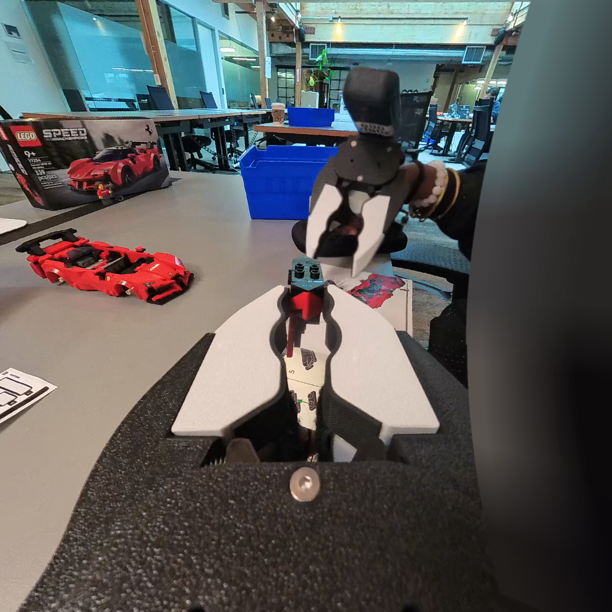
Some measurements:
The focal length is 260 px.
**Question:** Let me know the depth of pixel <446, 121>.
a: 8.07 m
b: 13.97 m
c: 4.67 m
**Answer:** c

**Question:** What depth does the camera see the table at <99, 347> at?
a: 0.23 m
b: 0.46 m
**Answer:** a

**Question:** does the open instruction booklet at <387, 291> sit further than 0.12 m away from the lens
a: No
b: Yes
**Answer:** b

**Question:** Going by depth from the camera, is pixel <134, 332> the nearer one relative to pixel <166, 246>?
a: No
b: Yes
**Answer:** b

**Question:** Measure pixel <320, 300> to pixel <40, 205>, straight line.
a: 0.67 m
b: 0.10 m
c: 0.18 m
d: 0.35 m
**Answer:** a

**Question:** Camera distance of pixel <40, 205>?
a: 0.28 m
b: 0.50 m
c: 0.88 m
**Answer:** b

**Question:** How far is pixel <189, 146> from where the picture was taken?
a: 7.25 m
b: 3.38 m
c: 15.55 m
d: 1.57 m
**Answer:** b

